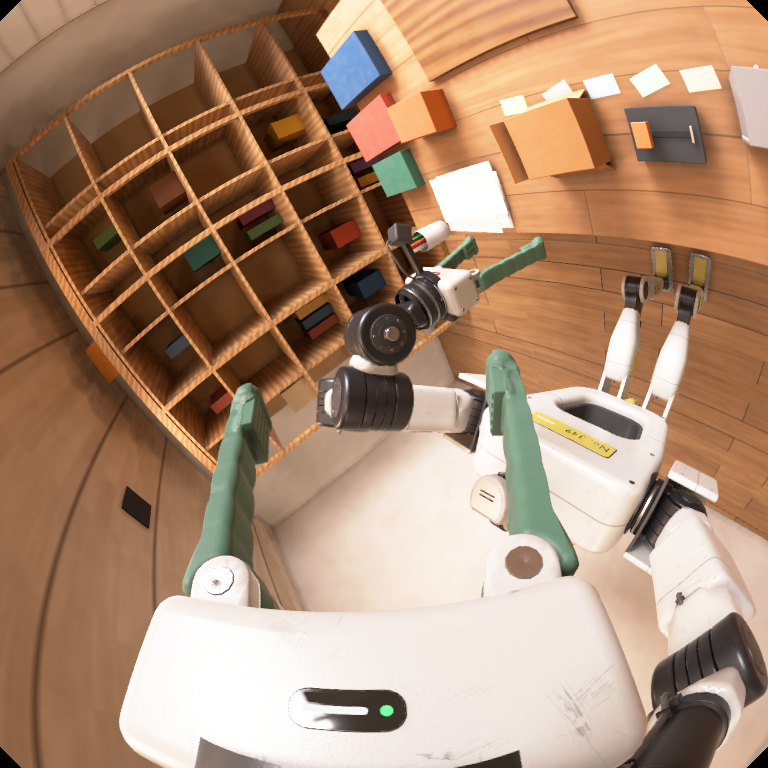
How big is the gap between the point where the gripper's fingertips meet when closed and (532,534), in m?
0.12

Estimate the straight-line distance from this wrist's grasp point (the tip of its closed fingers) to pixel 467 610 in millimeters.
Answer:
137

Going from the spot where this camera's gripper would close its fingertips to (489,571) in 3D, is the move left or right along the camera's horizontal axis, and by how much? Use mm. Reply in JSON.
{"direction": "right", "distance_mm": 30}

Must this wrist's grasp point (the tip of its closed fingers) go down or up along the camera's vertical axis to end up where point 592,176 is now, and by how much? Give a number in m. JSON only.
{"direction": "up", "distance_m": 0.520}

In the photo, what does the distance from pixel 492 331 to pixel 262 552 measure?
282.2 centimetres

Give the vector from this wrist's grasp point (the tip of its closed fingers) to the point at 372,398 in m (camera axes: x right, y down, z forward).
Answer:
(-0.007, 0.012, 0.176)

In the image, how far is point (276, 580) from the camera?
7.374 feet

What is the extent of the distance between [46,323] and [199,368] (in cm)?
123.2

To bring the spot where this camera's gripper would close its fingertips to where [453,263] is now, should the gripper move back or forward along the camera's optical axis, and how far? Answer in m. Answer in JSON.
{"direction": "forward", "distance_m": 0.289}

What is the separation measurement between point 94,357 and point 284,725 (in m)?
2.33

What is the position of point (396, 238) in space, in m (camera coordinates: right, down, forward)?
(0.015, -0.175, 0.356)

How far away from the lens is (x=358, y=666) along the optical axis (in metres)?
0.04

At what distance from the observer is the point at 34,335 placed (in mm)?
1053

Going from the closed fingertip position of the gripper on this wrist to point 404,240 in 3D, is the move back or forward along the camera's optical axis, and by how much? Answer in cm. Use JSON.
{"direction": "forward", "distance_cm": 18.3}

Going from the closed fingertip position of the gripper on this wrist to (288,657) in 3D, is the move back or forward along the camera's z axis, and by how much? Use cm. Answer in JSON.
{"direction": "back", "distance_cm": 13.7}

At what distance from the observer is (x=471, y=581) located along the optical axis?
193.4 centimetres

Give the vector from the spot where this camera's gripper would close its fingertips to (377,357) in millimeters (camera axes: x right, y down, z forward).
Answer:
(-1, -33, 174)

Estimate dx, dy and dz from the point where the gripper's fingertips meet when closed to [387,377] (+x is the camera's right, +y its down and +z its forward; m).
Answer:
(0.010, -0.012, 0.195)

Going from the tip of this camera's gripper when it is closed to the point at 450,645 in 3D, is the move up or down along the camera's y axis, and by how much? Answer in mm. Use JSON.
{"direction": "down", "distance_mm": 40}

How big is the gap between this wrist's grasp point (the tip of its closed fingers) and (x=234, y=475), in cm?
9.0
